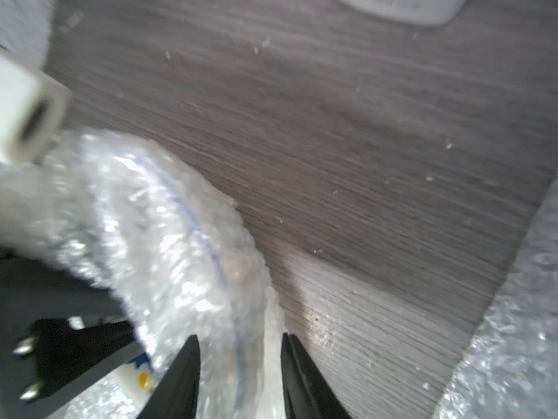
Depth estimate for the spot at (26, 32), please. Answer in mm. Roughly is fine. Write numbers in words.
one hundred forty-nine millimetres
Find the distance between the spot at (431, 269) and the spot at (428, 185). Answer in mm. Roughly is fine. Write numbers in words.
thirty-six millimetres
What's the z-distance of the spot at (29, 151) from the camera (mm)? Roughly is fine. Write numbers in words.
seventy-one millimetres
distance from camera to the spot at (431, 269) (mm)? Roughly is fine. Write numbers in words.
one hundred eighteen millimetres
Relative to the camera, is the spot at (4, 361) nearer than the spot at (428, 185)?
yes
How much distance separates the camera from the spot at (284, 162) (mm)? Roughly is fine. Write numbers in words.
one hundred twenty-six millimetres
